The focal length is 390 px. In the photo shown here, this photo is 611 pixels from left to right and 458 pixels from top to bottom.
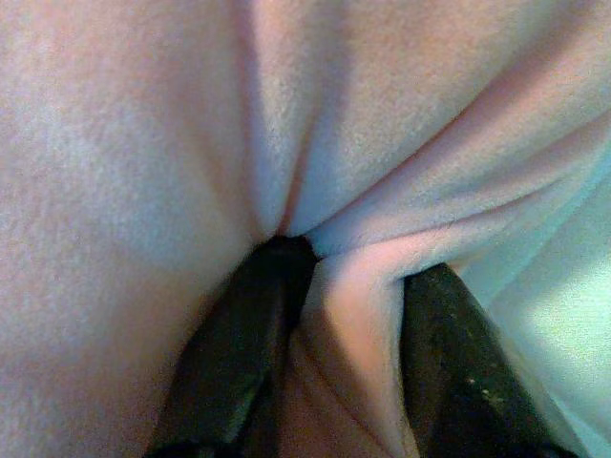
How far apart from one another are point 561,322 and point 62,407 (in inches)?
5.26

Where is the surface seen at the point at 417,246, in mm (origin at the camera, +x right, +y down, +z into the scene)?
(22, 4, 75)

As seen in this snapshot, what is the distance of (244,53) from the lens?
0.055 metres

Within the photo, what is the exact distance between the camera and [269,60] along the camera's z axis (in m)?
0.054

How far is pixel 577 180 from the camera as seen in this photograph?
77mm

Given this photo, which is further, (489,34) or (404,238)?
(404,238)

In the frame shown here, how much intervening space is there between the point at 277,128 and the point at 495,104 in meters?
0.035

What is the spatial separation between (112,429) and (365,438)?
4.4 cm

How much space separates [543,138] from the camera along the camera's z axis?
64 millimetres

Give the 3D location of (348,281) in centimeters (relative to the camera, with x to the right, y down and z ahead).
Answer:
(0.9, 1.1, 7.8)

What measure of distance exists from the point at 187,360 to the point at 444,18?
0.064m

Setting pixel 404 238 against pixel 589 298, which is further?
pixel 589 298

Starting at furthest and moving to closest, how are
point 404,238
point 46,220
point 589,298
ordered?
point 589,298 → point 404,238 → point 46,220

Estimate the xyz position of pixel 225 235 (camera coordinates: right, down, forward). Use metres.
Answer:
(-0.015, 0.002, 0.072)

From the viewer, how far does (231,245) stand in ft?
0.248

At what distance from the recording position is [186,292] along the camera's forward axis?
6.8 centimetres

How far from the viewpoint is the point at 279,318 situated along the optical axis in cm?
6.9

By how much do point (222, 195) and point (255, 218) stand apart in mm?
13

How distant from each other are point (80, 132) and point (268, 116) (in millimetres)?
26

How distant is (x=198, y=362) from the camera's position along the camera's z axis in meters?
0.060

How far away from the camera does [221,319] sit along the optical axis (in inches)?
2.64

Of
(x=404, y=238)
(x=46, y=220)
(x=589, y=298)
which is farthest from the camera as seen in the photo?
(x=589, y=298)
